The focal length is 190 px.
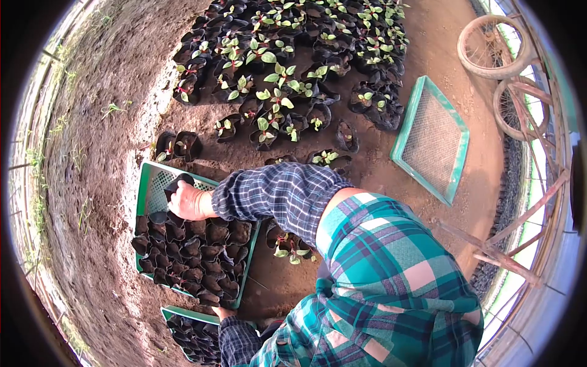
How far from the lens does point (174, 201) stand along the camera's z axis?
0.402 metres

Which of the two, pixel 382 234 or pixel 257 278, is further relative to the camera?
pixel 257 278

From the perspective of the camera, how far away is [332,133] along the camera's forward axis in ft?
1.951

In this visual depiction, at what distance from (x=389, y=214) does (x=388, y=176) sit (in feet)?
1.862

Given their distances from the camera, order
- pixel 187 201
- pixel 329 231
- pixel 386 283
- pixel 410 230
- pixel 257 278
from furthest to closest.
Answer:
pixel 257 278, pixel 187 201, pixel 329 231, pixel 410 230, pixel 386 283

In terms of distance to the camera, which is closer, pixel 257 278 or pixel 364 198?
pixel 364 198

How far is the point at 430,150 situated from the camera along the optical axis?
668mm

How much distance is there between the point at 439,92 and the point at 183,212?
3.469ft

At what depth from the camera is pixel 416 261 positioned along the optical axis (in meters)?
0.119

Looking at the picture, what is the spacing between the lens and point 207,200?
1.292 feet

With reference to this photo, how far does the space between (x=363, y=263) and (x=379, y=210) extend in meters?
0.062

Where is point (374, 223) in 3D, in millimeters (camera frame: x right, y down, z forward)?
(75, 34, 169)

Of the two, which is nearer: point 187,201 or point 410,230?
point 410,230

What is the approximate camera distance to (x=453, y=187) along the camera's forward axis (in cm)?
69.0

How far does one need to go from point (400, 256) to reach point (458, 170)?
3.107ft

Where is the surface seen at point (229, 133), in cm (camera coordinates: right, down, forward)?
(-18.6, -15.2, 48.5)

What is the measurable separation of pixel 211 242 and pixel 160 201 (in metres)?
0.240

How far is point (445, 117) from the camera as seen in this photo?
674 millimetres

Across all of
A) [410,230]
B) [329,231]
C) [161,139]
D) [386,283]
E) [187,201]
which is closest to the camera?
[386,283]

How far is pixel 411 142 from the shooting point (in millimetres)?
633

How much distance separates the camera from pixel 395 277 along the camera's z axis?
119 mm

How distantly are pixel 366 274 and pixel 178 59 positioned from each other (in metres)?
0.710

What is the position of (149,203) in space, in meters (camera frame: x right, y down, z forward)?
(-0.509, 0.050, 0.503)
